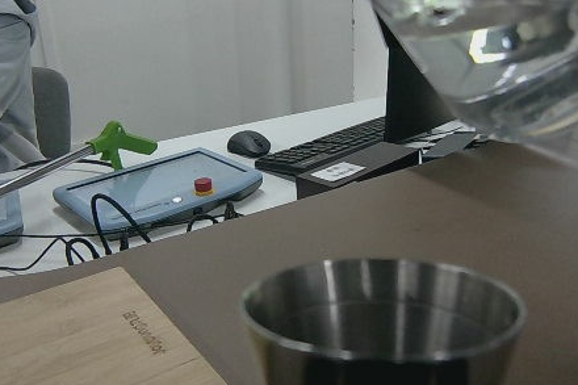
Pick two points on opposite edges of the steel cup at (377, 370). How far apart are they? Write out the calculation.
True span ≈ 3.8 cm
Edges: (263, 370), (506, 370)
Span in the image = 506 − 263 = 243 px
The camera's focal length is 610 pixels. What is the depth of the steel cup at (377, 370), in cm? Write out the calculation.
Depth = focal length × true span / span in the image = 610 × 3.8 / 243 = 9.5 cm
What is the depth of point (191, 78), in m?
2.769
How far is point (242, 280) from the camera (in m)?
0.586
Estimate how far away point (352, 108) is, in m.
1.650
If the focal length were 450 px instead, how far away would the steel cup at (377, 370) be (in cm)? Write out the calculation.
Depth = focal length × true span / span in the image = 450 × 3.8 / 243 = 7.0 cm
